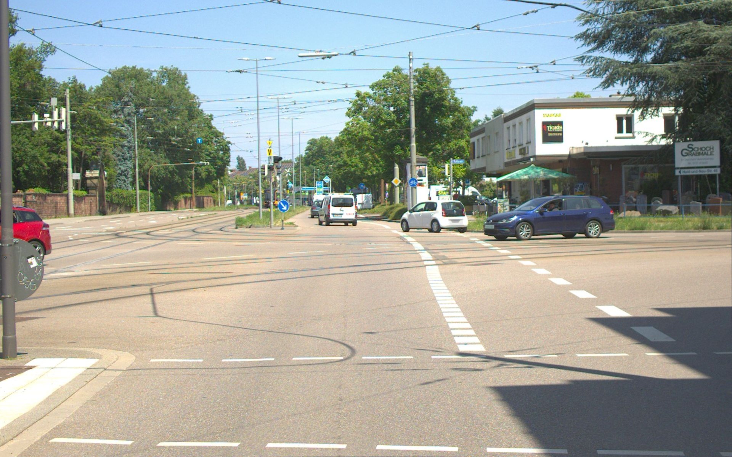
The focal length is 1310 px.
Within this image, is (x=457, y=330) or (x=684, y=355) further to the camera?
(x=457, y=330)

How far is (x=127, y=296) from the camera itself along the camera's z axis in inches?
790

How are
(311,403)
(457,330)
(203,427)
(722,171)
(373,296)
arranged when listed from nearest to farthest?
(203,427) → (311,403) → (457,330) → (373,296) → (722,171)

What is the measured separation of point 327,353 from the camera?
12.7m

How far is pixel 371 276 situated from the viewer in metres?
24.4

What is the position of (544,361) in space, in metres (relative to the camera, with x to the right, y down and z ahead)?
(1.65, 1.25, 11.91)

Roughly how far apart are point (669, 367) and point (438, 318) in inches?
190

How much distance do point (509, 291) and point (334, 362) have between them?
8889 millimetres

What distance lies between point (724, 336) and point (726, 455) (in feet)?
20.1

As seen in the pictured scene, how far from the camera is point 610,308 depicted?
1746 cm

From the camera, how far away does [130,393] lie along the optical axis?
10288 millimetres

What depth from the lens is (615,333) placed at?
1429 centimetres

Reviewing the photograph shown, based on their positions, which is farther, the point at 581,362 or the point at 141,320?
the point at 141,320

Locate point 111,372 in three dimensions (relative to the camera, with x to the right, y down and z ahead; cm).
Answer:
(-221, 129, 1146)

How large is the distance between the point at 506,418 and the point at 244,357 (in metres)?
4.00

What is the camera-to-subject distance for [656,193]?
227 ft

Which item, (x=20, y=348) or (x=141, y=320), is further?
(x=141, y=320)

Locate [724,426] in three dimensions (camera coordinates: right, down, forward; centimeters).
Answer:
(243, 136, 881)

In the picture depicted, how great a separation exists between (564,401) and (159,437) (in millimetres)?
3161

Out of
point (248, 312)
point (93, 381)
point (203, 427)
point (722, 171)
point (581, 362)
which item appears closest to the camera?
point (203, 427)

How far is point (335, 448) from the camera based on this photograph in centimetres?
814

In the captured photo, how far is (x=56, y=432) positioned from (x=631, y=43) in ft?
201

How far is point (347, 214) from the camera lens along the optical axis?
238 ft
